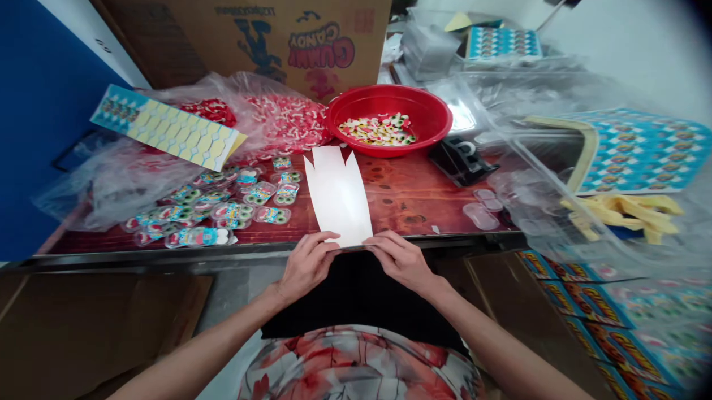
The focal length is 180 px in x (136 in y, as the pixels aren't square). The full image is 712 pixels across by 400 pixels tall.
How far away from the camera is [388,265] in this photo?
0.881ft

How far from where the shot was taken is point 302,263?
0.811 ft

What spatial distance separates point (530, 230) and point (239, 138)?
0.633 metres

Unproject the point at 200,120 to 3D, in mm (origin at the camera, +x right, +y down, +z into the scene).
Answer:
(-300, -202, 326)

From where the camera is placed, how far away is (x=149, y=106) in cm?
32.9

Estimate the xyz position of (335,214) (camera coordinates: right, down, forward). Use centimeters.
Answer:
(-4.5, 4.3, 38.3)

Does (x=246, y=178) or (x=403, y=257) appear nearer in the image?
(x=403, y=257)

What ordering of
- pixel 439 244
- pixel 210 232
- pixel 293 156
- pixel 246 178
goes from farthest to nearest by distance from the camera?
pixel 439 244, pixel 293 156, pixel 246 178, pixel 210 232

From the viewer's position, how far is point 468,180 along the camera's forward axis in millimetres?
439

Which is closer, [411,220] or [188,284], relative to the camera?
[411,220]

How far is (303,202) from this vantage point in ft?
1.306

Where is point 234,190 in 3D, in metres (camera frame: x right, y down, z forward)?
(-0.281, -0.028, 0.390)

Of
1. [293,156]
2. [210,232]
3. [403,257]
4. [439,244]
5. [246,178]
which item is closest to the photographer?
[403,257]

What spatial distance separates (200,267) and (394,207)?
104.1 centimetres

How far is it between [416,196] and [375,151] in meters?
0.173

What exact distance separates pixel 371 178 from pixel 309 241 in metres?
0.272

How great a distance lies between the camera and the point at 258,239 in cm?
34.7

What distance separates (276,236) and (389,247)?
9.23 inches

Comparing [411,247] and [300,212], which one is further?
[300,212]

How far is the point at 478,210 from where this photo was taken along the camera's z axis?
42.8 cm

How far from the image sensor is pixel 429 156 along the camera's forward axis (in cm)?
51.2

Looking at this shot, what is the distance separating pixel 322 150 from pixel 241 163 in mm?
211

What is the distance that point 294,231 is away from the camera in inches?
14.17
